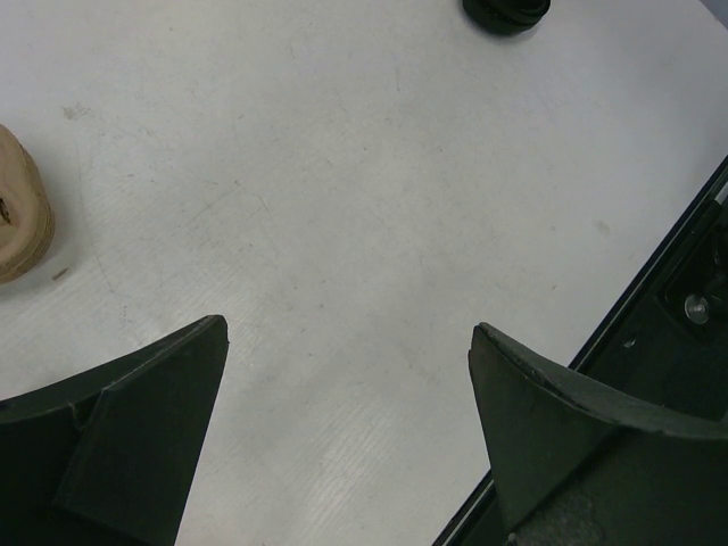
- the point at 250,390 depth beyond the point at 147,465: 24.2 centimetres.
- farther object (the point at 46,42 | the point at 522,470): The point at 46,42.
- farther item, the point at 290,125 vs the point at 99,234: The point at 290,125.
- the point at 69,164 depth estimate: 34.0 centimetres.
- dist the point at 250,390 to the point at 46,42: 32.0 centimetres.
